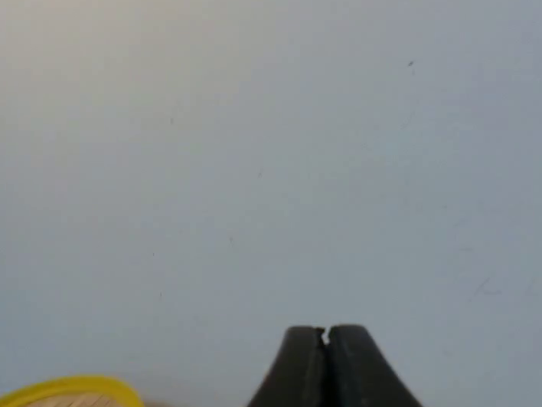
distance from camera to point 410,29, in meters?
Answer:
0.553 m
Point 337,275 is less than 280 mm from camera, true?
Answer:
nope
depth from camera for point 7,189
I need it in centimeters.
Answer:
81.6 cm
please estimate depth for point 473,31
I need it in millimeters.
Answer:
532 mm
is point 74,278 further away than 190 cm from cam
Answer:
nope
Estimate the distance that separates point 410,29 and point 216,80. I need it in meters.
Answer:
0.191 m
